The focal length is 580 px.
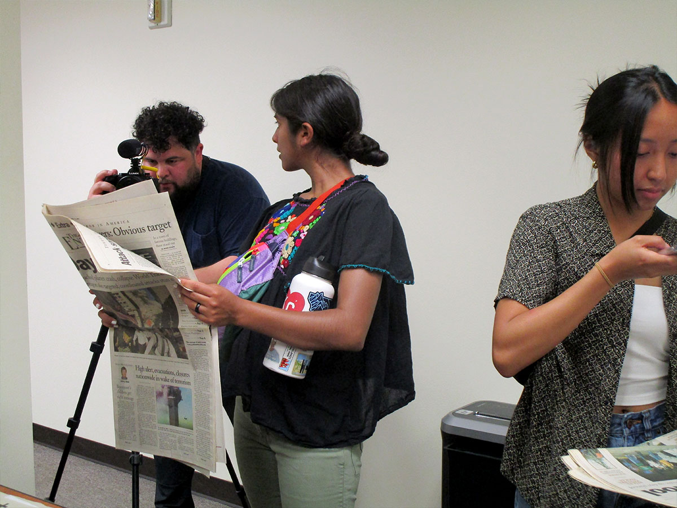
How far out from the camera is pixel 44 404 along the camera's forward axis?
10.7 ft

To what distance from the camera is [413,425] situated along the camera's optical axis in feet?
6.95

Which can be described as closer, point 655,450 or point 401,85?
point 655,450

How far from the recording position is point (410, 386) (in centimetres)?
130

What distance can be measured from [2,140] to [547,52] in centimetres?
154

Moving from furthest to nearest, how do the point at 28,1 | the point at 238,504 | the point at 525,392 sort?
the point at 28,1 > the point at 238,504 > the point at 525,392

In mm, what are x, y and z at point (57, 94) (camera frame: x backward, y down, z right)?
(-3119, -853, -1505)

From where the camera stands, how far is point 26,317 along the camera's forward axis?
1309mm

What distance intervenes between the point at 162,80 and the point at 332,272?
198 centimetres

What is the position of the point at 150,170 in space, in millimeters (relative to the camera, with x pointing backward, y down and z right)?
(-1754, -252, -564)

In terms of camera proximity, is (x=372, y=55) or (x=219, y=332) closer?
(x=219, y=332)

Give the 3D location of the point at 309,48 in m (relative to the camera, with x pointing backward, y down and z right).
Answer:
(-2.31, -0.81, -0.12)

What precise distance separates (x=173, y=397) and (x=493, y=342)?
2.34 feet

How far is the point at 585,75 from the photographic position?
5.79ft

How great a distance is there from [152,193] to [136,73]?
6.60ft

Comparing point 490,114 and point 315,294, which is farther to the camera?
point 490,114

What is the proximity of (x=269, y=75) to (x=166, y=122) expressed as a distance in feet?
2.25

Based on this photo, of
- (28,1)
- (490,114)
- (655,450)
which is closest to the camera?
(655,450)

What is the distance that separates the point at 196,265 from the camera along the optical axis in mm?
1865

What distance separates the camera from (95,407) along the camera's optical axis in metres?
3.05

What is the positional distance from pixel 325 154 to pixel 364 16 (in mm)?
1063

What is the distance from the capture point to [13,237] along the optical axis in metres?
1.30

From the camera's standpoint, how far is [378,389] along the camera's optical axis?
1226 mm
